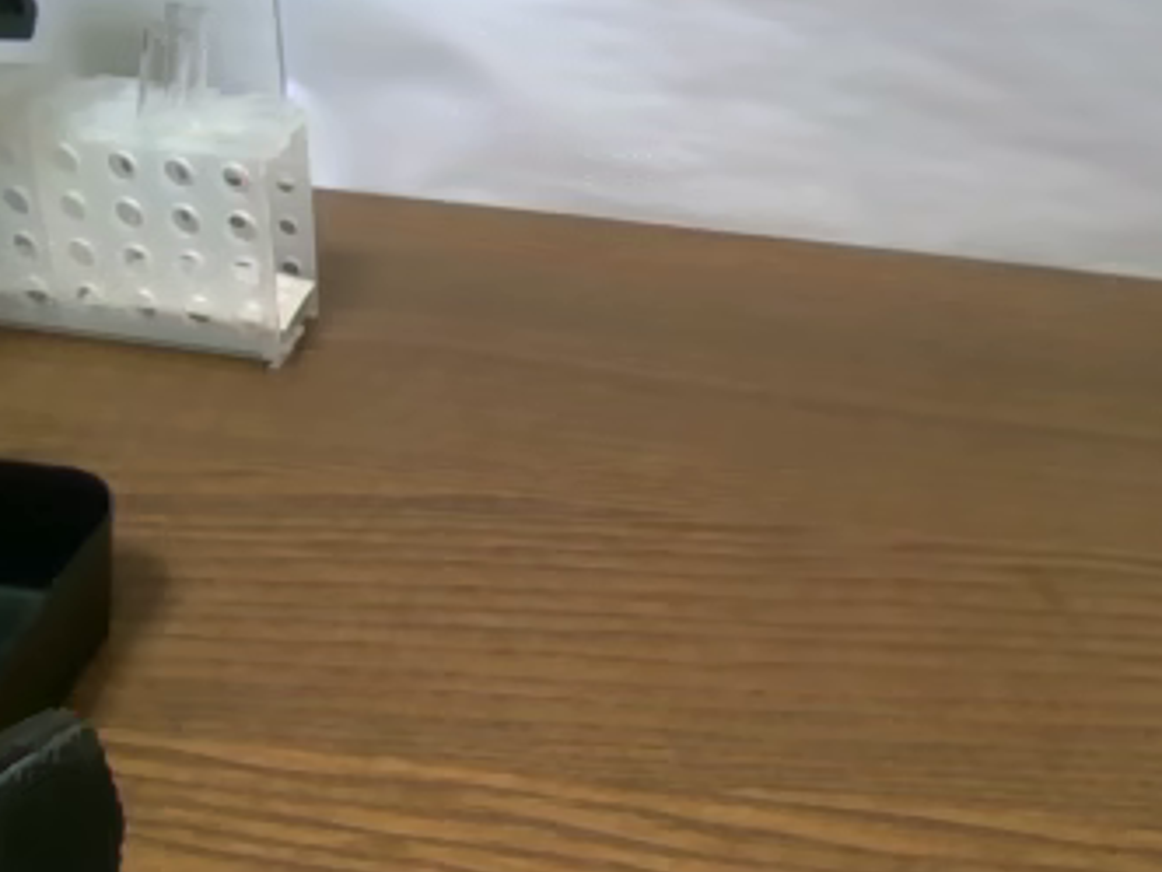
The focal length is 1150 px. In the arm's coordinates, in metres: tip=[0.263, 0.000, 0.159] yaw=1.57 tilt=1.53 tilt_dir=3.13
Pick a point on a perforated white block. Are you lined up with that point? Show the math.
Perforated white block: at (57, 211)
Going straight down, the gripper lands: below the image
Offset right in the image ~ -0.233 m
Offset up in the image ~ 0.356 m
Image right, in the arm's axes = (cos(yaw), sin(yaw)) = (cos(1.57), sin(1.57)) = (0.001, 1.000)
Image up, in the arm's axes = (-sin(yaw), cos(yaw)) = (-1.000, 0.001)
Move = offset right * image right + offset up * image up = -0.233 * (0.001, 1.000) + 0.356 * (-1.000, 0.001) = (-0.356, -0.233) m
Target = tip + move = (0.263, 0.000) + (-0.356, -0.233) = (-0.093, -0.233) m
Distance to move = sqrt((-0.356)**2 + (-0.233)**2) = 0.425 m
Lined up (within 0.02 m)? 0.425 >= 0.02, so no
